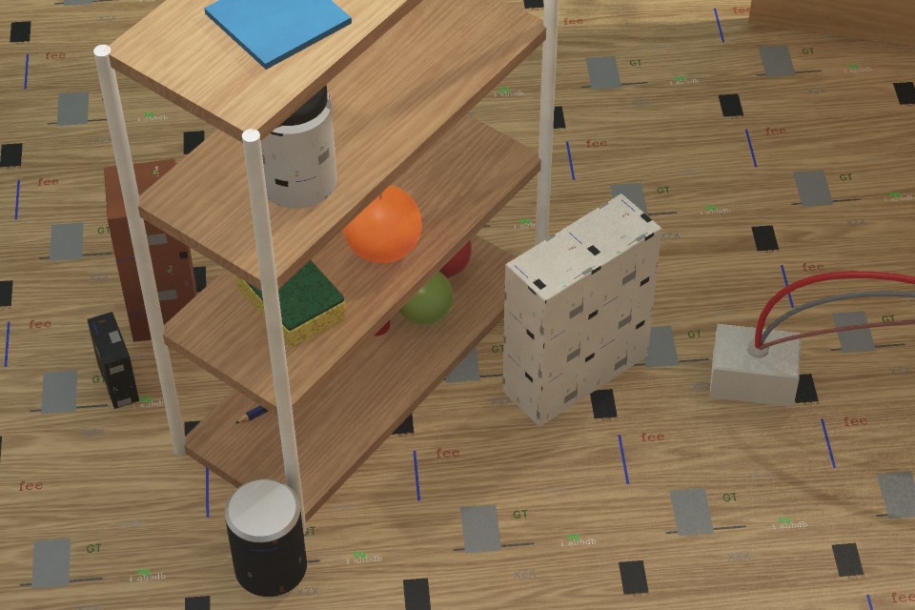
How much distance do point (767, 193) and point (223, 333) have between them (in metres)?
0.73

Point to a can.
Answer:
(266, 538)

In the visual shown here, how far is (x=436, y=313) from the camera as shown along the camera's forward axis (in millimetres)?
2149

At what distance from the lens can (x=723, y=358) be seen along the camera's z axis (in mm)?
2100

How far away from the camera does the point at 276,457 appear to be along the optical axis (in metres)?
2.07

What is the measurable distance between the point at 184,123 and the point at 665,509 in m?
0.79

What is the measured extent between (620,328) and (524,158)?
20.7 centimetres

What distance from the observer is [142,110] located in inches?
95.44

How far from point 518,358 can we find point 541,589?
247 millimetres

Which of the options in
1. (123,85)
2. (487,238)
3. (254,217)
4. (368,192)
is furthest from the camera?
(123,85)

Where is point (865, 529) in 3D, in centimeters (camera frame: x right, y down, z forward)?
(42.2, 23.2, 202.5)

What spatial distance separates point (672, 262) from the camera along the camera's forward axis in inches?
88.97

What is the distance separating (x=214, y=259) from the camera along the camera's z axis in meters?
1.76

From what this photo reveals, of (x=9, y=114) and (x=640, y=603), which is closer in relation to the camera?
(x=640, y=603)

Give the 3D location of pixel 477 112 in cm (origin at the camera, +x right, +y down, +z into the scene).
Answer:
(2.5, -23.7, 241.8)

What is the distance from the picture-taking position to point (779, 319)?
2.08m

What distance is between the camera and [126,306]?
2.14 meters

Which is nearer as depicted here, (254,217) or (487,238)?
(254,217)
